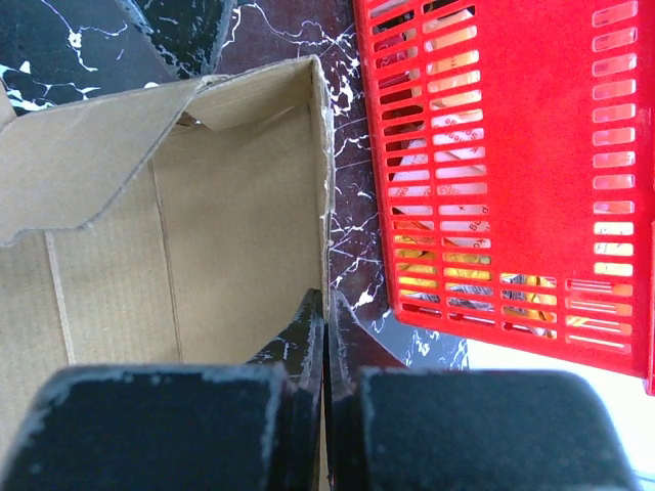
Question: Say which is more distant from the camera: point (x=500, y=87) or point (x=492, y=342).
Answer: point (x=492, y=342)

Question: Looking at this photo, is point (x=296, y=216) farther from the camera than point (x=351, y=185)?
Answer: no

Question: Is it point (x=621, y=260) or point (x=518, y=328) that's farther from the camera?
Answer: point (x=518, y=328)

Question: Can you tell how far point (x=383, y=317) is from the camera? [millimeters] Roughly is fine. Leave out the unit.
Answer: 422

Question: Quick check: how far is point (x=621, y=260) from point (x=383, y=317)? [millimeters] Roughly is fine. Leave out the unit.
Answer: 216

